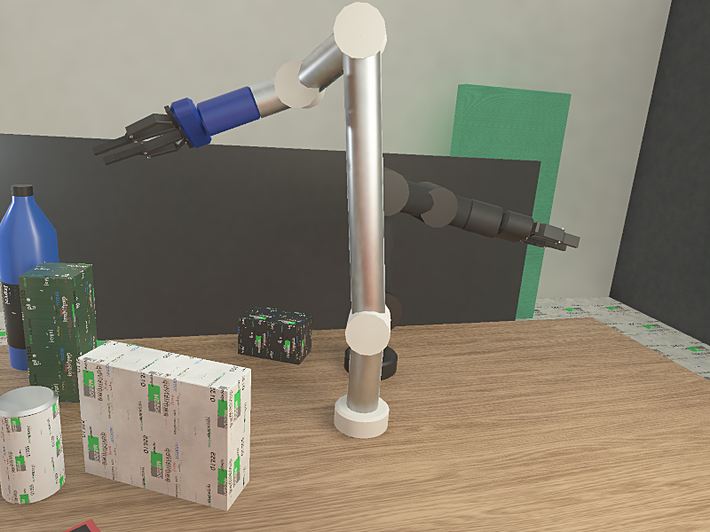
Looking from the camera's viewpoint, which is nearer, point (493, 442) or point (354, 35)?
point (354, 35)

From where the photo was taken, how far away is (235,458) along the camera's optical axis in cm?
63.8

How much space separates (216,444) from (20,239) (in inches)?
20.14

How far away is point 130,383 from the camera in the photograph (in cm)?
62.7

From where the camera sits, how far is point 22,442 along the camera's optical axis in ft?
1.96

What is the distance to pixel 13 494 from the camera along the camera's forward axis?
2.017 feet

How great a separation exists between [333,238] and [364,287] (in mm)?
751

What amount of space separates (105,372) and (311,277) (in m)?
0.89

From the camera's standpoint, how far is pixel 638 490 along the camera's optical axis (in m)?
0.73

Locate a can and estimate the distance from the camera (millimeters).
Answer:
[30, 445], 603 millimeters

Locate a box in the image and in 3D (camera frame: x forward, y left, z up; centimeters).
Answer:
(166,422), at (62.7, 22.0, -18.3)

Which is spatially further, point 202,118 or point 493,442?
point 493,442

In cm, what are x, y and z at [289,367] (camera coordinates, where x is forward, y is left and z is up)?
(99.9, 12.1, -18.9)

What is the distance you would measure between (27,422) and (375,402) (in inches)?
17.63

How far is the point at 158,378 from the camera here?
0.61 m

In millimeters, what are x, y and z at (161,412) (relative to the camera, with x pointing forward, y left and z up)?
(625, 225, -171)

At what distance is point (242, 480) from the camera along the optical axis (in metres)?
0.67

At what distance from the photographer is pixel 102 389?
0.64 metres

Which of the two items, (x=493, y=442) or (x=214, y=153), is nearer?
(x=493, y=442)
